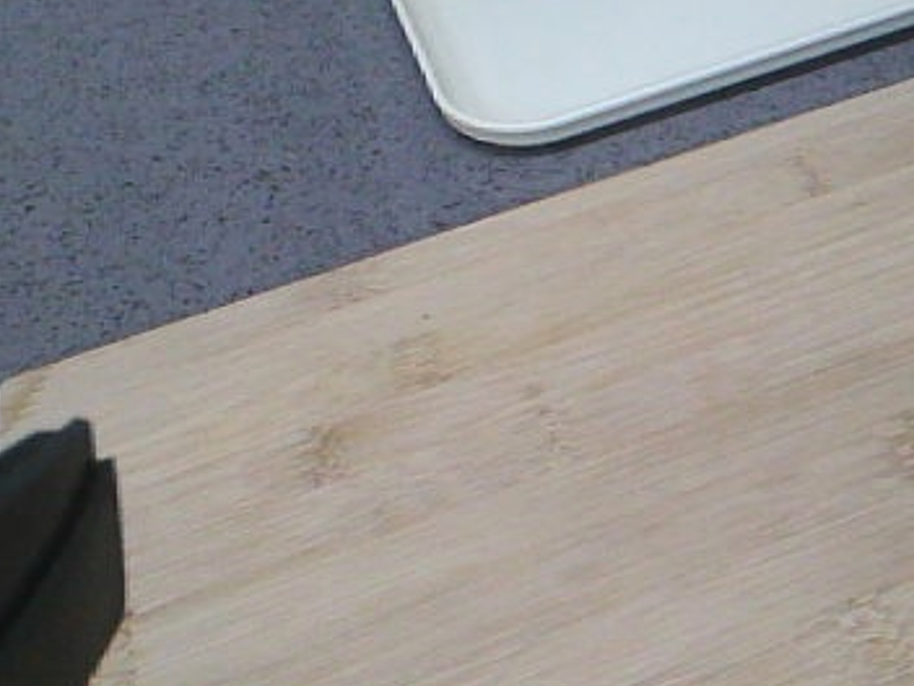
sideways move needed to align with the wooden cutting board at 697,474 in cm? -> Roughly 3.9 cm right for the wooden cutting board at 697,474.
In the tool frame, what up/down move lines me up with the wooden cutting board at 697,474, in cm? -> For the arm to point straight at the wooden cutting board at 697,474, its up/down shift in gripper coordinates is 8.9 cm down.
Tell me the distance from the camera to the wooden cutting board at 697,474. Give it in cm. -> The camera is 29.8 cm from the wooden cutting board at 697,474.
